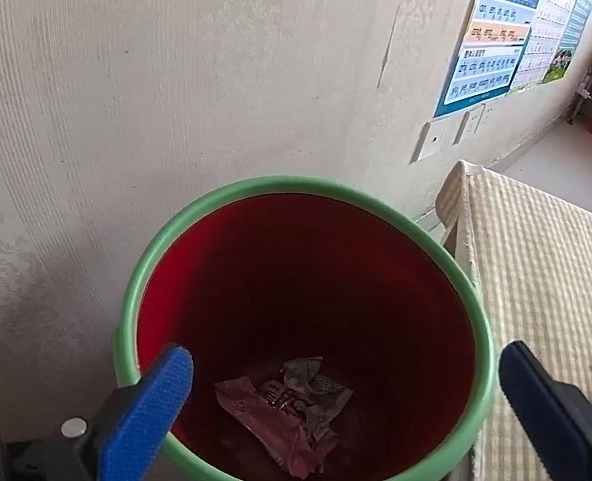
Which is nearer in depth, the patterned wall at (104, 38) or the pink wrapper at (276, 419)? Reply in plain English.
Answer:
The patterned wall is in front.
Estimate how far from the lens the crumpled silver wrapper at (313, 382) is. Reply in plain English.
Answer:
Around 0.402 m.
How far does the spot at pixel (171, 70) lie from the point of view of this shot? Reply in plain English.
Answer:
Depth: 0.269 m.
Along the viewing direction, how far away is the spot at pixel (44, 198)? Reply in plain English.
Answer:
Roughly 0.254 m from the viewpoint.
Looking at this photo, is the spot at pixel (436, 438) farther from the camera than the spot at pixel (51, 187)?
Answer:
no
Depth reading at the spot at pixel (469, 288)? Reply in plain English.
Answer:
It's 0.251 m away.
